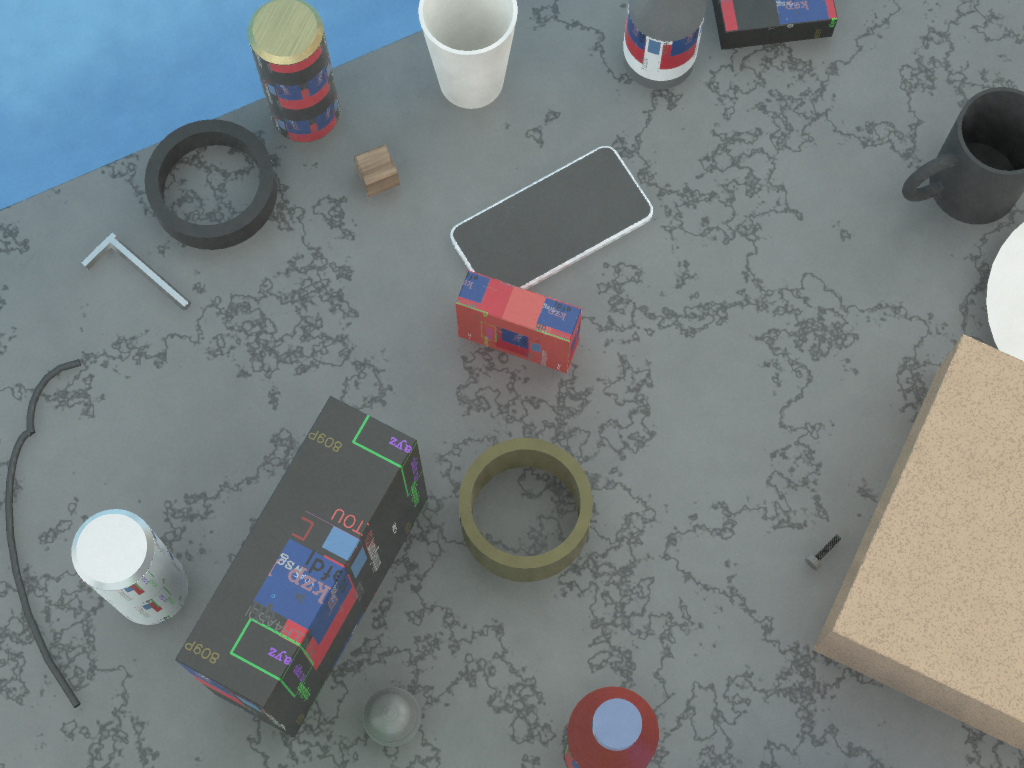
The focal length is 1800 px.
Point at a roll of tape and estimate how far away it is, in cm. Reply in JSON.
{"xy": [192, 142], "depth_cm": 136.6}
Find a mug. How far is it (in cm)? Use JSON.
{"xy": [964, 174], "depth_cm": 129.8}
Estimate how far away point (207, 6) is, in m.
1.526
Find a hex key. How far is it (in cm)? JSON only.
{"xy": [138, 265], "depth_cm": 134.1}
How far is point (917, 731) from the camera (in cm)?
124.5
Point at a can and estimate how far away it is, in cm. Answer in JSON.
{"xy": [129, 566], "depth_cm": 114.4}
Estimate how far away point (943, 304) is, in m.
1.339
